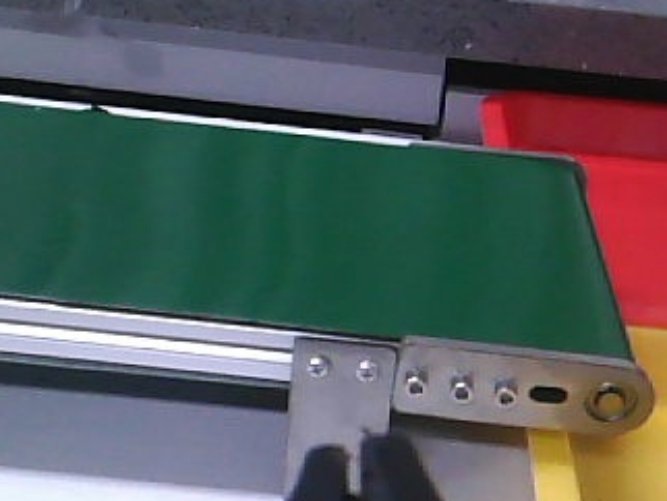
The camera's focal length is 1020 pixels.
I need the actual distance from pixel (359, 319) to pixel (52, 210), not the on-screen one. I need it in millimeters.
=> 126 millimeters
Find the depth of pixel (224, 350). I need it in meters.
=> 0.328 meters
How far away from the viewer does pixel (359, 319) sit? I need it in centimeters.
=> 33.0 centimeters
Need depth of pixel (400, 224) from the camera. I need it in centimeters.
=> 38.8 centimeters
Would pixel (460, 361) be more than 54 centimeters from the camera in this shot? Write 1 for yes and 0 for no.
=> 0
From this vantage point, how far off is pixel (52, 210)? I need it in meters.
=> 0.376 meters
